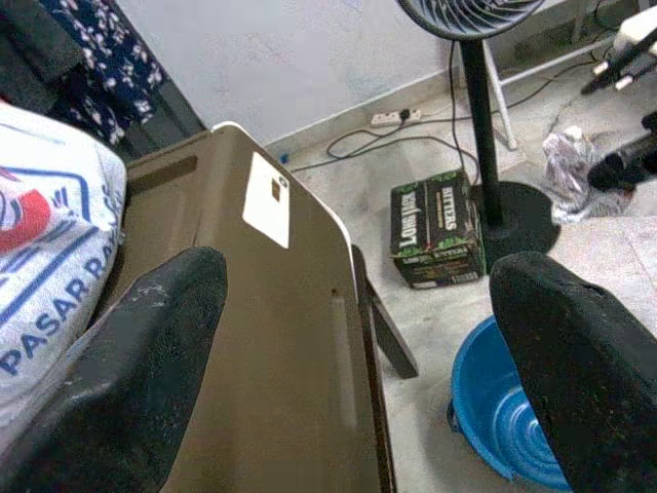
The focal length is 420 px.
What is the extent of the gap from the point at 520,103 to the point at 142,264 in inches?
49.01

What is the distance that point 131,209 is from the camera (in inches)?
14.82

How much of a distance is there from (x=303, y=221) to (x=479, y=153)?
0.596 m

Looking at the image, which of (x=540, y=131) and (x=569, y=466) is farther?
(x=540, y=131)

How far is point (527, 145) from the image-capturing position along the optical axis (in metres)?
1.132

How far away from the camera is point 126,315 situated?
0.063 meters

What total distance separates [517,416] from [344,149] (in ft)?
3.110

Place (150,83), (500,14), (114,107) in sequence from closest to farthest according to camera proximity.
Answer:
(500,14) < (114,107) < (150,83)

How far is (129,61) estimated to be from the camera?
97.3 cm

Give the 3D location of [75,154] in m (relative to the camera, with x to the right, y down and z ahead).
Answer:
(-0.203, -0.075, 0.330)

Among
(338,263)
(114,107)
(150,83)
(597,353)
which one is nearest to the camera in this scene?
(597,353)

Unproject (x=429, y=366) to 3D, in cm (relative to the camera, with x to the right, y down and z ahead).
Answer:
(20.5, 24.6, 87.4)

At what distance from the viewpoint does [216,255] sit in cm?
9.6

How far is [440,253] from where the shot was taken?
0.871 meters

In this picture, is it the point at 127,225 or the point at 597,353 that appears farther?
the point at 127,225

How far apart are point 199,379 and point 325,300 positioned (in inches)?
11.05

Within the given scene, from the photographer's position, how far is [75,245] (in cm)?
27.8

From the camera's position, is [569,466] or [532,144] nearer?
[569,466]

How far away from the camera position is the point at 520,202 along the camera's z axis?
1004 mm

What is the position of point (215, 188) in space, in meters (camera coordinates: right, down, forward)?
(-0.089, -0.046, 0.321)

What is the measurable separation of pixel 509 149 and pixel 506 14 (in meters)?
0.644

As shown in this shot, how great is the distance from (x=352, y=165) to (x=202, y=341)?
1273 mm

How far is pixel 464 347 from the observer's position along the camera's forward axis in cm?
63.7
